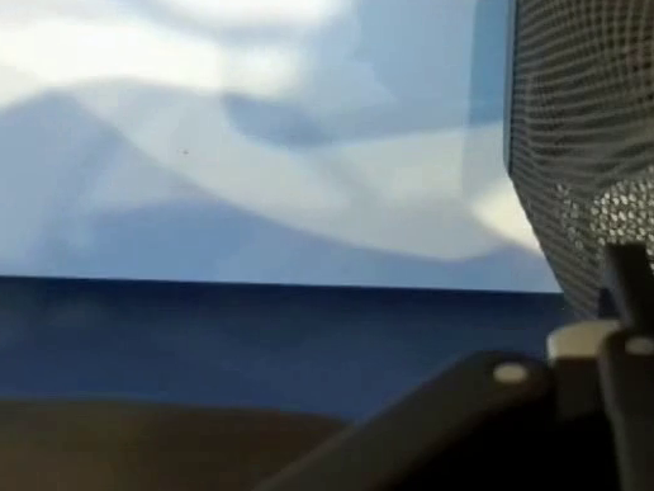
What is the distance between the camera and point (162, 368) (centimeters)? Close to 35.2 cm.
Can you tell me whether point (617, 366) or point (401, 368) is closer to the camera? Closer: point (617, 366)
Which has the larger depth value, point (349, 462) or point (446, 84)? Point (446, 84) sits farther back.
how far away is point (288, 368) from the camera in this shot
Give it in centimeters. About 35.8 cm from the camera.
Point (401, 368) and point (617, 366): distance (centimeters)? Around 24.9 cm, point to point.
